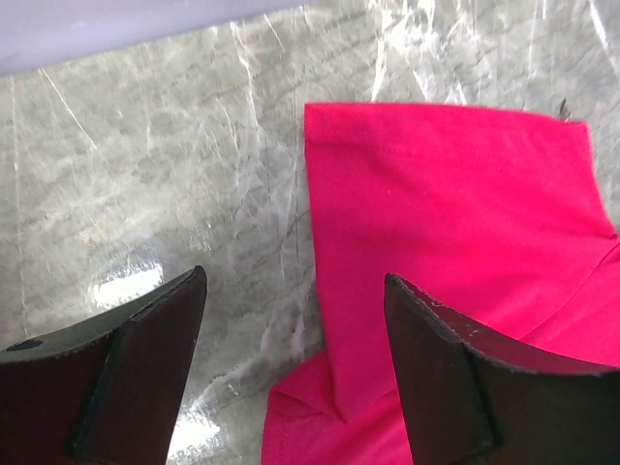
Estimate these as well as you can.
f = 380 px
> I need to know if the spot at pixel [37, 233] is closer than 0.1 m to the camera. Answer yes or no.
No
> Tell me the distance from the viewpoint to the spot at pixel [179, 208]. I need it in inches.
Depth: 6.8 in.
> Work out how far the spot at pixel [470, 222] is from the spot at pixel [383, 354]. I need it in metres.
It's about 0.081 m.
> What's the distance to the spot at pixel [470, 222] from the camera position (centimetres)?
That's 19.5 cm.
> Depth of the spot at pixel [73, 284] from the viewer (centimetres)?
Estimated at 16.5 cm.
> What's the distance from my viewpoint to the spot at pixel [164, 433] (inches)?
Close to 4.4 in.
